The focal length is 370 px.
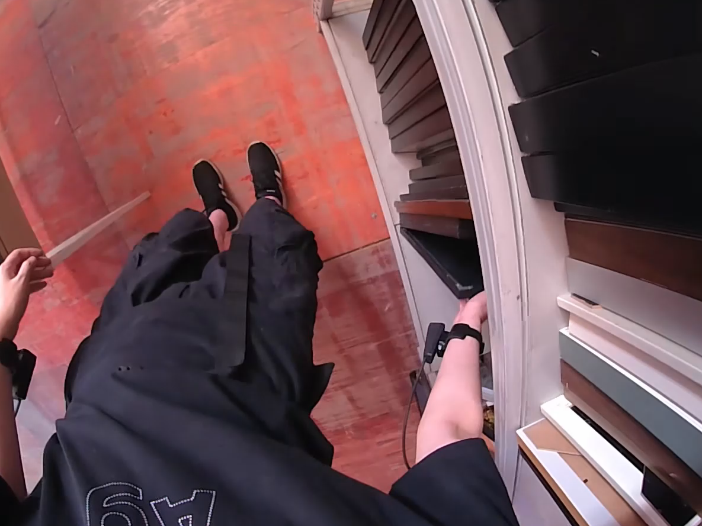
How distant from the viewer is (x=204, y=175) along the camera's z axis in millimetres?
1115

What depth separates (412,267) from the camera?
3.927 feet

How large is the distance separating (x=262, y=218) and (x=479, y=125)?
512 millimetres

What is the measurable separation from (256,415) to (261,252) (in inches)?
12.63

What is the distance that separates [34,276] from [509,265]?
57.8 centimetres

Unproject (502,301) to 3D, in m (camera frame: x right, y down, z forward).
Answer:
(0.134, 0.033, 0.300)

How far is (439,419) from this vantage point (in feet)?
1.350

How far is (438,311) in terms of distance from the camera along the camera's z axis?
4.167ft

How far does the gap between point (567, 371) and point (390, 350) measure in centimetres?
127.2

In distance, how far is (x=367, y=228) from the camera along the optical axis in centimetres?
131.1

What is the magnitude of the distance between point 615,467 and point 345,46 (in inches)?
41.81

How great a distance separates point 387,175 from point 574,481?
3.088 ft

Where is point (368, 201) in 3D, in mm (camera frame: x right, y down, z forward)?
(63, -217, 1265)

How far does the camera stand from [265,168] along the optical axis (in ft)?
3.661

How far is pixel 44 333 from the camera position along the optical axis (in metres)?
1.222

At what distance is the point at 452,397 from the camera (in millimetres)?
437

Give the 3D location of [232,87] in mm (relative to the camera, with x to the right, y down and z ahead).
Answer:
(-383, -580, 1053)

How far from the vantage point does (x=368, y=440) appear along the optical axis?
1.625 meters
